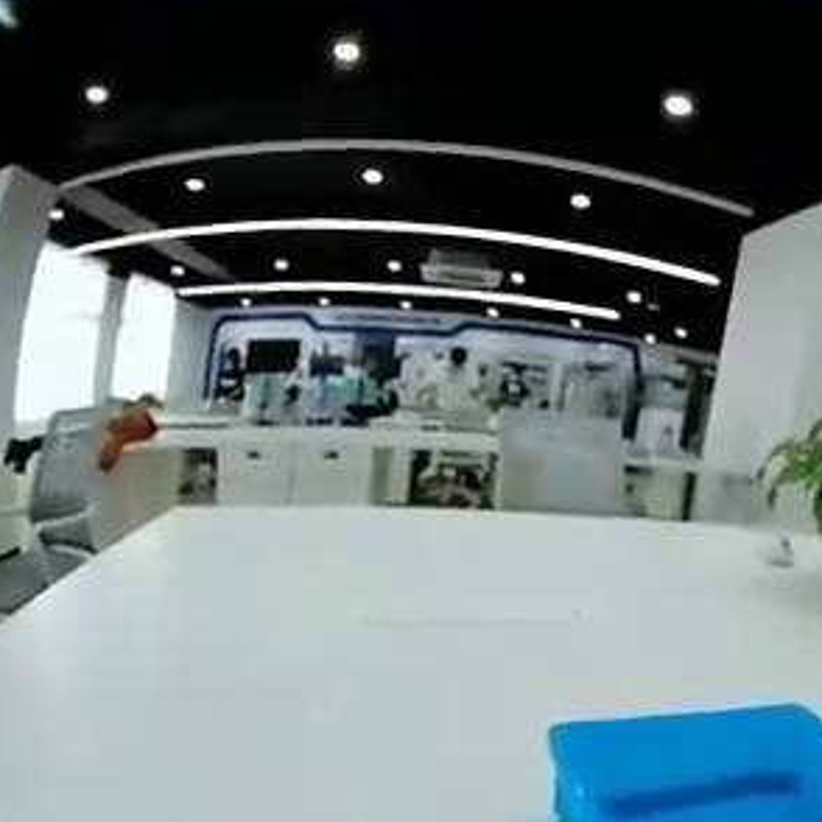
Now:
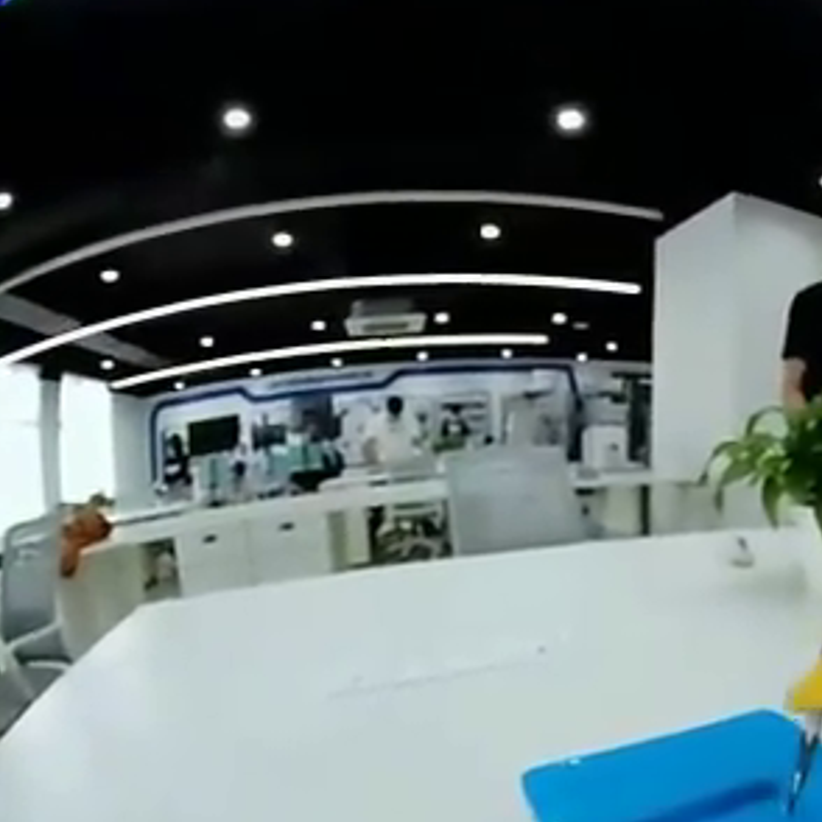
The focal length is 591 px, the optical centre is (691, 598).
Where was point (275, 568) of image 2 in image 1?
[314, 494]
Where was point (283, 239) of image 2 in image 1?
[374, 176]
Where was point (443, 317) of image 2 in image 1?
[519, 277]
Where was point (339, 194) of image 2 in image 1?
[438, 142]
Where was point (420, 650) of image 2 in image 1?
[456, 593]
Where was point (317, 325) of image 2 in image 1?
[392, 265]
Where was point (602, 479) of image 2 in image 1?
[651, 460]
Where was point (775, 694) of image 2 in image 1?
[805, 692]
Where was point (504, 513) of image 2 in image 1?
[551, 476]
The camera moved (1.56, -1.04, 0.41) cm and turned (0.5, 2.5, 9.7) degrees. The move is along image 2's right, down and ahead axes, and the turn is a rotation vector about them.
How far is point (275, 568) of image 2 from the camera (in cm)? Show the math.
Match in image 1: (314, 494)
Lens distortion: too large to triangulate
Estimated depth ≈ 211.0 cm
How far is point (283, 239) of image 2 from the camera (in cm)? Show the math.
Match in image 1: (374, 176)
Lens distortion: too large to triangulate
Estimated depth ≈ 274.8 cm
